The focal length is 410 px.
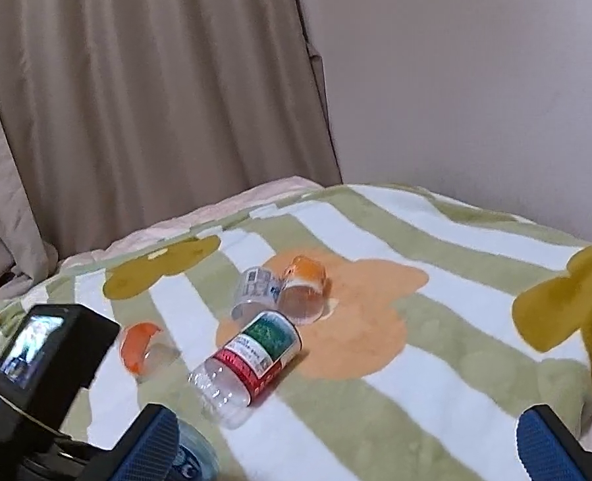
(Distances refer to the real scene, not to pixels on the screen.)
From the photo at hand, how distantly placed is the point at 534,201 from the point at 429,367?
0.597 m

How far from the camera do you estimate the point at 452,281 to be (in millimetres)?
536

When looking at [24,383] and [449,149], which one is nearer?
[24,383]

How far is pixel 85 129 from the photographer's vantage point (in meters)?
1.151

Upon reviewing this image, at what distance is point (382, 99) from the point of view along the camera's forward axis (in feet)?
3.677

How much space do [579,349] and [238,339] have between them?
36.0 cm

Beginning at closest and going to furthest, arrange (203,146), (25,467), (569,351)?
1. (25,467)
2. (569,351)
3. (203,146)

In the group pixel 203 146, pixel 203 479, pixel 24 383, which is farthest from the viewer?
pixel 203 146

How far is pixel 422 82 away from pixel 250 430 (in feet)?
2.998

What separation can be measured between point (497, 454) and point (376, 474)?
0.107 metres

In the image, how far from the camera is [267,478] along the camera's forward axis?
31.6 centimetres

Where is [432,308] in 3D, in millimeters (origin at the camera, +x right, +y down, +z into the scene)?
(174, 85, 491)

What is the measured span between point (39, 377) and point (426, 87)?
101.2 cm

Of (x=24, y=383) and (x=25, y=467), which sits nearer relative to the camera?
(x=25, y=467)

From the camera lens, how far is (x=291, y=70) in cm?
134.6

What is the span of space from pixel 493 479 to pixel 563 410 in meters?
0.090

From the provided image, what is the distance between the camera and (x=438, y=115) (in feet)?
3.138

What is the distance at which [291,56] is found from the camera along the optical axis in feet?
4.346

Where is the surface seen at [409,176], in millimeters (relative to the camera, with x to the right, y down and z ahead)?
(332, -195, 1163)

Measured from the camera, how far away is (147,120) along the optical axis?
123.7 centimetres

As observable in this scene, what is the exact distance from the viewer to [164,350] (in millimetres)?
552

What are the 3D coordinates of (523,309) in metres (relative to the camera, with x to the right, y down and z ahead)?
(0.277, 0.079, 0.432)

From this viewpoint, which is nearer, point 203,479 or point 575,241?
point 203,479
